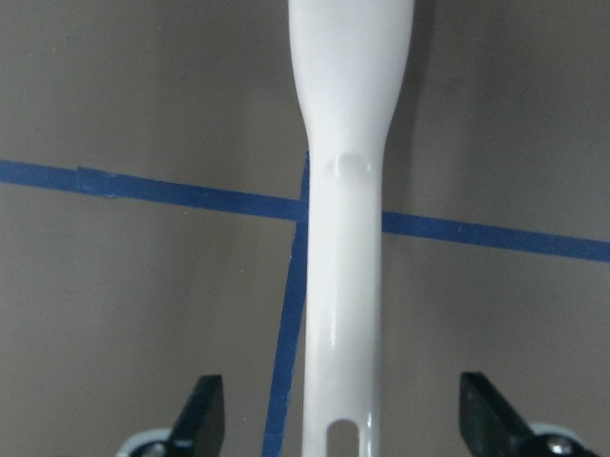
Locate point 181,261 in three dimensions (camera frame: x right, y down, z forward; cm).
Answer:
(-5.9, 1.7, 20.3)

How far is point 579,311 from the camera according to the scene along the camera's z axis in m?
0.22

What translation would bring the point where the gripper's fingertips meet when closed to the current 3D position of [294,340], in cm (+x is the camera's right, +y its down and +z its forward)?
(-1.8, -0.4, 5.5)

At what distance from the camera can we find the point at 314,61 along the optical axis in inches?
5.26

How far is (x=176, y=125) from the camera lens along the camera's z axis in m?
0.19

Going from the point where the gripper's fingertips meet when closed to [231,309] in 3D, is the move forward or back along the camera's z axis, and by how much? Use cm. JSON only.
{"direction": "forward", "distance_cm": 5.0}

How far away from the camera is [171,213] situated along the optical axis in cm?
19.7

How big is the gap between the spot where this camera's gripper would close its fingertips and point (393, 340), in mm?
65

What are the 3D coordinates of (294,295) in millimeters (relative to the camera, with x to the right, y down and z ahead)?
(-7, 33, 209)

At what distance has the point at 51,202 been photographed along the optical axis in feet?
0.64

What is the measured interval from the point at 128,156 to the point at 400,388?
172 millimetres

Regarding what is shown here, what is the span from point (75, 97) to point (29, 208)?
54mm

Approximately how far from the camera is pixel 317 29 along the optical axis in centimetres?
13.1

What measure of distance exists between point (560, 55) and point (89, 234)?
0.22 m

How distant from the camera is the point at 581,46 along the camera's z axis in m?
0.18

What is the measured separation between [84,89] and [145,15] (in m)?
0.04

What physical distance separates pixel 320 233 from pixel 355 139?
3.1cm

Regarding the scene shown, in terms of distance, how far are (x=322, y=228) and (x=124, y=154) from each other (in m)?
0.10

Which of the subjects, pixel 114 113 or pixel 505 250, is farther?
pixel 505 250

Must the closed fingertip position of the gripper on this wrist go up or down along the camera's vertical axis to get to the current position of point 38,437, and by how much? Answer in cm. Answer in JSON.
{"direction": "down", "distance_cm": 4.9}

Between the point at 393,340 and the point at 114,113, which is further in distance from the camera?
the point at 393,340

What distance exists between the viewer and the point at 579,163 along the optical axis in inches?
7.81

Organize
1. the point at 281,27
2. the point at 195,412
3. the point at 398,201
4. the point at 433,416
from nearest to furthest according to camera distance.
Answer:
the point at 195,412 < the point at 281,27 < the point at 398,201 < the point at 433,416

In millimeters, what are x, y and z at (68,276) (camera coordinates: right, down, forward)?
(-112, 24, 203)

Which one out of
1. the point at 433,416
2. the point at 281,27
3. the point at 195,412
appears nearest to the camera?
the point at 195,412

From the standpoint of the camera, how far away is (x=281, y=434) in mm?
228

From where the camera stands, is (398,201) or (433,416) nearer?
(398,201)
